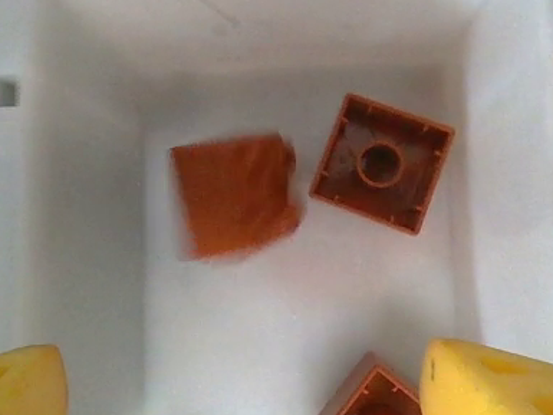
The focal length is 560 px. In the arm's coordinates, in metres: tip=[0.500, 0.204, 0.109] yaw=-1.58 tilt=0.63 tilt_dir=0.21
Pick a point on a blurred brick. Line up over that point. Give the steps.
Blurred brick: pixel (233, 193)
Where the gripper would land: (284, 317)
Offset right in the picture ≈ -0.010 m
Offset up in the picture ≈ 0.036 m
Picture right, in the arm's axes = (cos(yaw), sin(yaw)) = (cos(-1.58), sin(-1.58)) = (-0.009, -1.000)
Picture up, in the arm's axes = (-sin(yaw), cos(yaw)) = (1.000, -0.009)
Move = offset right · picture right + offset up · picture up = -0.010 · (-0.009, -1.000) + 0.036 · (1.000, -0.009) = (0.036, 0.010) m
Target = tip + move = (0.500, 0.204) + (0.036, 0.010) = (0.536, 0.214) m
Length of the move = √(0.036² + 0.010²) = 0.037 m
Lined up to begin with (within 0.02 m)? 0.037 ≥ 0.02, so no
